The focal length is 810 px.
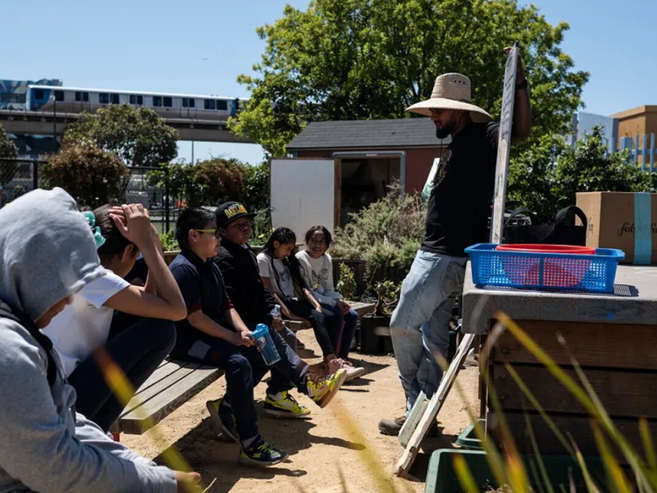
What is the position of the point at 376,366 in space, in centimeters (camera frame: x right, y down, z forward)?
(45, 113, 760)

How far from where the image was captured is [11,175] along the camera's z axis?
44.3 ft

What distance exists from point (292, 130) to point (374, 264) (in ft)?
79.8

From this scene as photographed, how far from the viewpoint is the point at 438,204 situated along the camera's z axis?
4781 millimetres

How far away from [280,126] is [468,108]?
96.2 feet

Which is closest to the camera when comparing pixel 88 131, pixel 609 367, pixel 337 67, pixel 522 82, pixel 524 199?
pixel 609 367

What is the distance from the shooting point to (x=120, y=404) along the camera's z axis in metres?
3.32

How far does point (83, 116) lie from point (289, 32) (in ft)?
91.3

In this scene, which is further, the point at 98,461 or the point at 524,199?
the point at 524,199

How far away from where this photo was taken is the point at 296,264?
24.1 feet

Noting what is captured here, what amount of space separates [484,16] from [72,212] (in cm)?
3257

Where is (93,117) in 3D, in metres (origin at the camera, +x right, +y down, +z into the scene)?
(-16.78, -9.21, 56.76)

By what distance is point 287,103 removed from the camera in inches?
1336

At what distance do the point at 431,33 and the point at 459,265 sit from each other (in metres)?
28.7

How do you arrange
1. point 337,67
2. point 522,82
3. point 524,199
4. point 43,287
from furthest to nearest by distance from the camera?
point 337,67 > point 524,199 > point 522,82 > point 43,287

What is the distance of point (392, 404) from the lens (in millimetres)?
6101

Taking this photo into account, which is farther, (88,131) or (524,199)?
(88,131)

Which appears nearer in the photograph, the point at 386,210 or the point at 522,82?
the point at 522,82

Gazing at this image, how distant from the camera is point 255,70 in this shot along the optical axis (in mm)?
34513

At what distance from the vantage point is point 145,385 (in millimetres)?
4179

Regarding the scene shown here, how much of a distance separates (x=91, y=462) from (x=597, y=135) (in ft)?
30.4

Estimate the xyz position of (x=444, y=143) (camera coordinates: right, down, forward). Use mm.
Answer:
(2925, -2608, 20587)

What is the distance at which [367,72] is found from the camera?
32.1m
